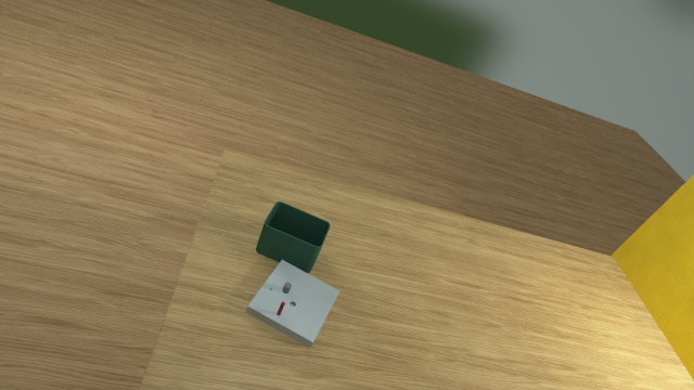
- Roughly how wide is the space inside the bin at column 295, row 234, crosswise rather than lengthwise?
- Roughly 9 cm
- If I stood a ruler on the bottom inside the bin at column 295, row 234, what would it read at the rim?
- Roughly 9 cm
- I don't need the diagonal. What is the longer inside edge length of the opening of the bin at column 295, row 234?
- Roughly 14 cm
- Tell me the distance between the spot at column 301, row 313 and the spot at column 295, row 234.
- Roughly 24 cm
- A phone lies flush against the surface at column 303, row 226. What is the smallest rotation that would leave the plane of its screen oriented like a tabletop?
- Roughly 90 degrees
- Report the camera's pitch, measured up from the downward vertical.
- Roughly 54 degrees
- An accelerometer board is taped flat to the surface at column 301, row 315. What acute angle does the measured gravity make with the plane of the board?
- Roughly 90 degrees
